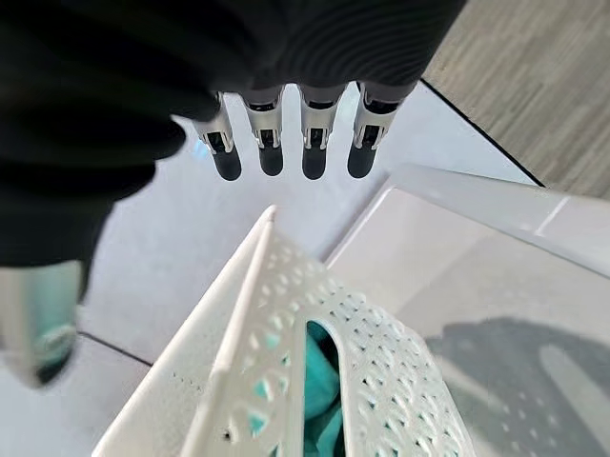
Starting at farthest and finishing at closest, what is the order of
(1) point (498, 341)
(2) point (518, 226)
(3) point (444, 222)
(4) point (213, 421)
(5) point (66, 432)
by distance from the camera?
(5) point (66, 432) → (3) point (444, 222) → (2) point (518, 226) → (1) point (498, 341) → (4) point (213, 421)

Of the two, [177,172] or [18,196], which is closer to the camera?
[18,196]

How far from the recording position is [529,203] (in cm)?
23.2

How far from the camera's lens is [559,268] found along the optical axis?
0.595 feet

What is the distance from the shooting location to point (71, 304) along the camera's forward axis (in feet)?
0.388

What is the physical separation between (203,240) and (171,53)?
0.512 metres

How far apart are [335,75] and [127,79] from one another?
2.11 inches

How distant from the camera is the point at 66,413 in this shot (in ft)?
2.158

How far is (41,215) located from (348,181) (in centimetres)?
47.2

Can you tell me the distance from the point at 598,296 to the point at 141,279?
1.996 ft

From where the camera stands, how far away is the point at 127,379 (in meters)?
0.626

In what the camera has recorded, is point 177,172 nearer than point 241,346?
No

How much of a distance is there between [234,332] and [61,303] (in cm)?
7.3

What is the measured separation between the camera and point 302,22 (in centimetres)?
6.4

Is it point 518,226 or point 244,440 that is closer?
point 244,440

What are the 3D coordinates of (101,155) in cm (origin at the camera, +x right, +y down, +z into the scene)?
(-4.8, -2.2, 7.7)

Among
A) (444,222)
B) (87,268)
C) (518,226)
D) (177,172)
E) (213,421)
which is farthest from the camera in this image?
(177,172)

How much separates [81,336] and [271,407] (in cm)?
67.4

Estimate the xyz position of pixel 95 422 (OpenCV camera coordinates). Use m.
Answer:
(-0.434, 0.400, 0.662)

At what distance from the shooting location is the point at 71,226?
92mm

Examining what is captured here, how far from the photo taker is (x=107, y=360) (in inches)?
24.15

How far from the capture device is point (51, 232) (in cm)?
9.1

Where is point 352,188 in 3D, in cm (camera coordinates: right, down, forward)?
(10.6, -9.5, 51.7)
